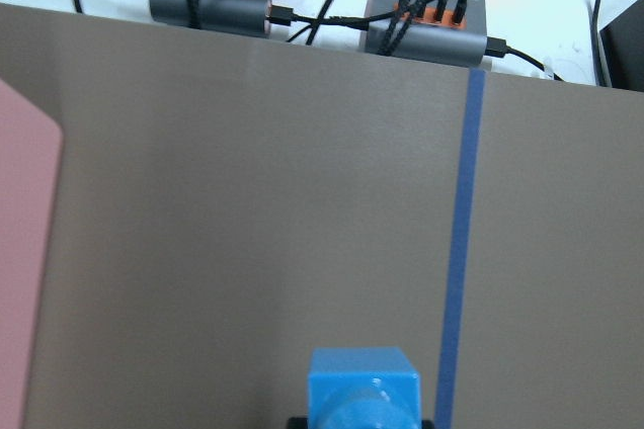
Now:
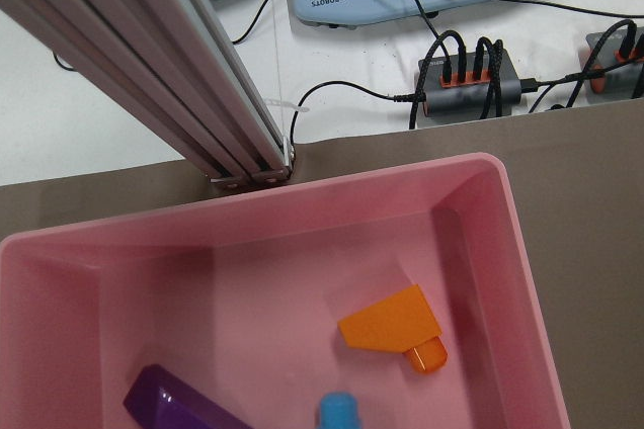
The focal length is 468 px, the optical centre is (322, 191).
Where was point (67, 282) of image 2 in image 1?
out of view
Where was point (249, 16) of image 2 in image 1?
out of view
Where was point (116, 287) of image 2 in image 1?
out of view
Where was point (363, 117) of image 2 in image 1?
[87, 1]
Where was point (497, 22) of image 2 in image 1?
out of view
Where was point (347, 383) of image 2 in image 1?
out of view
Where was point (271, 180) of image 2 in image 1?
out of view
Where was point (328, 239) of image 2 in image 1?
out of view
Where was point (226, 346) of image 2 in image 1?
out of view
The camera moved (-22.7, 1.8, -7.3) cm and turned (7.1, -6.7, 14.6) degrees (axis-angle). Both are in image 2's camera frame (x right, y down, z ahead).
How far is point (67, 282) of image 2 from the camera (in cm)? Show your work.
In image 1: out of view, so can't triangulate
Depth by eye ≈ 35.2 cm
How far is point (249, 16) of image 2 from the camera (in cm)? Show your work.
In image 1: out of view, so can't triangulate
Depth by eye ≈ 56.4 cm
